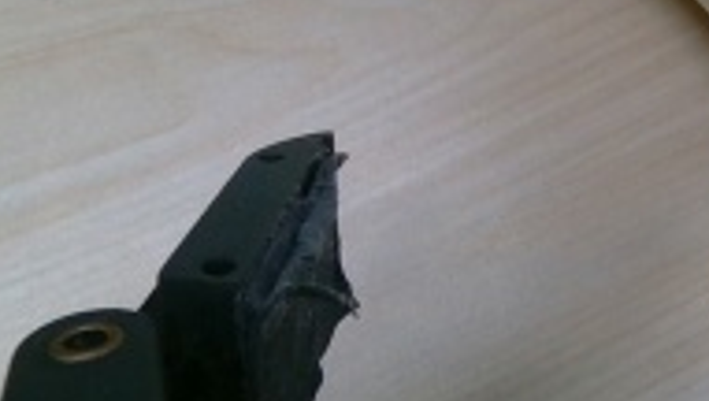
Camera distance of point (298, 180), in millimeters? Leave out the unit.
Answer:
89
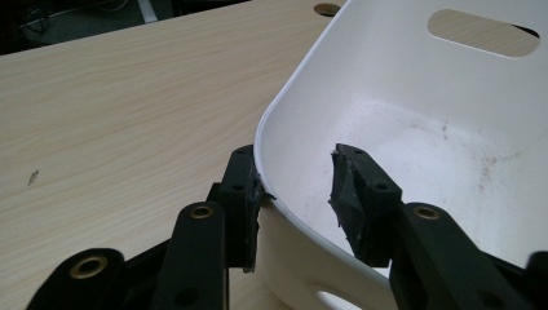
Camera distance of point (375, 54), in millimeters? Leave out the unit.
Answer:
286
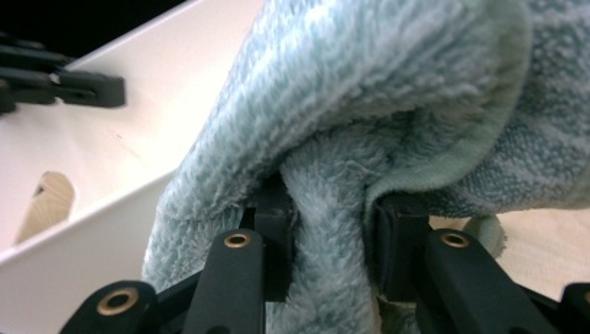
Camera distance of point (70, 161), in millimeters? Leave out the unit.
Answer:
240
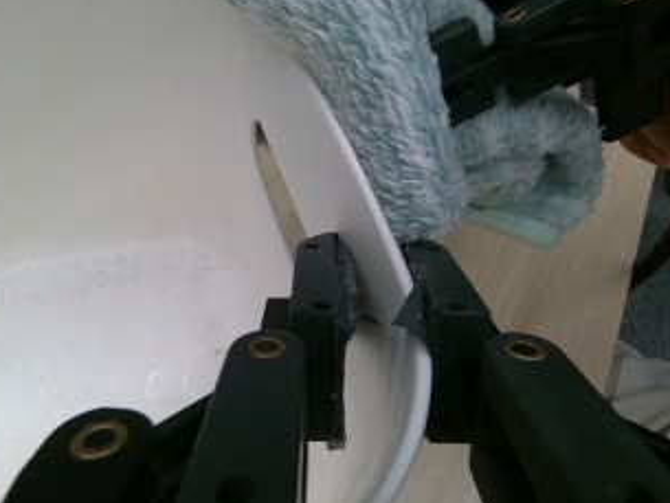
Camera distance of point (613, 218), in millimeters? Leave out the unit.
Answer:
306
